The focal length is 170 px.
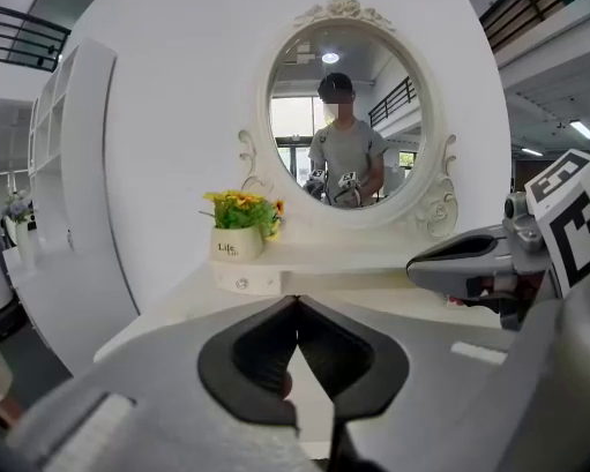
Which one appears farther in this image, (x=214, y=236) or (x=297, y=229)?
(x=297, y=229)

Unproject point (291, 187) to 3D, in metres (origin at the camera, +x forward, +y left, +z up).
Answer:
(0.434, 0.009, 0.124)

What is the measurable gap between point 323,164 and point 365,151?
12.3cm

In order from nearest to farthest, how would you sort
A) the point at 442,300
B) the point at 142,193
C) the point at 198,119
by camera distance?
the point at 442,300 → the point at 198,119 → the point at 142,193

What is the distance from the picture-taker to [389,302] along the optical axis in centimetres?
36.8

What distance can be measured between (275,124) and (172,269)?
0.737 m

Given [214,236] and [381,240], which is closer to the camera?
[214,236]

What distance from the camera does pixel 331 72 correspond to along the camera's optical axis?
36.2cm

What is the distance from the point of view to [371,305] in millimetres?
369

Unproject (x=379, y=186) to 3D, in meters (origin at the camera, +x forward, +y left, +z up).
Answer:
(0.446, -0.237, 0.135)

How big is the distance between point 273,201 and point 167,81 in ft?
2.059

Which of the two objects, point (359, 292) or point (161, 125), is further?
point (161, 125)

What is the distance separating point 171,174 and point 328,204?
580mm

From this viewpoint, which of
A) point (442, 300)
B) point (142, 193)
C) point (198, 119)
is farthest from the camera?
point (142, 193)

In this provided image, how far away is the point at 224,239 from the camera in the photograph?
372mm

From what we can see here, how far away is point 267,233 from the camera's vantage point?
41.3cm

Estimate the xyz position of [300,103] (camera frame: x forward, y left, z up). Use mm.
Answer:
(403, -16, 369)

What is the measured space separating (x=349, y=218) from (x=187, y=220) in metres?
0.572

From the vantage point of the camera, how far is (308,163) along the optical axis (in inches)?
17.82

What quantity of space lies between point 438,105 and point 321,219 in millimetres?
473

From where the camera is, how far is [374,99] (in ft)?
1.228

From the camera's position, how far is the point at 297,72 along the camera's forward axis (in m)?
0.369

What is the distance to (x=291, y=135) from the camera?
43.3 centimetres
